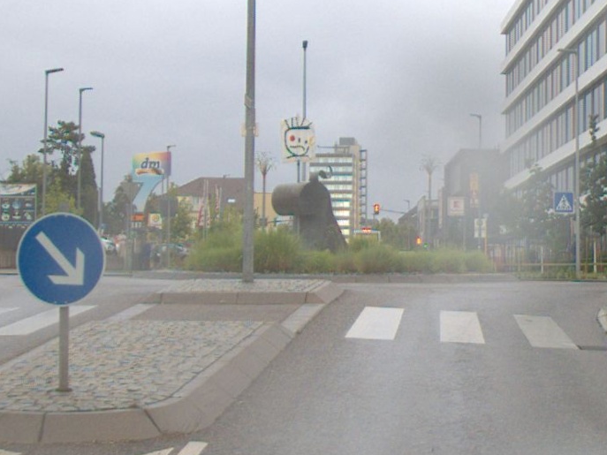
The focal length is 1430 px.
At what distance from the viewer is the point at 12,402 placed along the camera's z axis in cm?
960

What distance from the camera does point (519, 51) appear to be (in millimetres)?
51885

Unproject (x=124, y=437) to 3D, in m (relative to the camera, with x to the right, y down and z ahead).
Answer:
(-1.16, 1.31, 9.56)

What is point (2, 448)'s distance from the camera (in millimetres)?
9273

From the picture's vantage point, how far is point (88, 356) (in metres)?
11.8

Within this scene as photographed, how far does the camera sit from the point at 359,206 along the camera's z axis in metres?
9.79

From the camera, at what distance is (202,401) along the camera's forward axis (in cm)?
978

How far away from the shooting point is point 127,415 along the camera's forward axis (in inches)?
374

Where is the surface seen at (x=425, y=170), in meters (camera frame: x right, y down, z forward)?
(3.12, -1.38, 36.42)

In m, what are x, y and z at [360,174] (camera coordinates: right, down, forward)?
(0.38, -0.34, 9.69)

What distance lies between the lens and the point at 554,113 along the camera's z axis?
171 ft

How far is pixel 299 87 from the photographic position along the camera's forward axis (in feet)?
31.9
